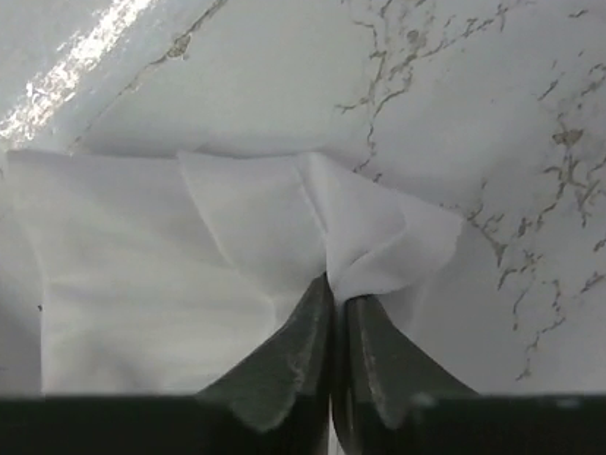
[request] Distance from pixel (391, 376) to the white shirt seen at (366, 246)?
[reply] about 5.8 centimeters
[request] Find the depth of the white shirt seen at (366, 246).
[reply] about 13.9 centimeters
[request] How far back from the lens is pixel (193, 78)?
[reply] about 14.1 centimeters
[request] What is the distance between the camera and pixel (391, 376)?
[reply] about 8.4 centimeters
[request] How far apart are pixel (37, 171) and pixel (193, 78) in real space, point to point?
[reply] about 4.7 centimeters
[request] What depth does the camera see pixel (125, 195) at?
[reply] about 14.8 centimeters
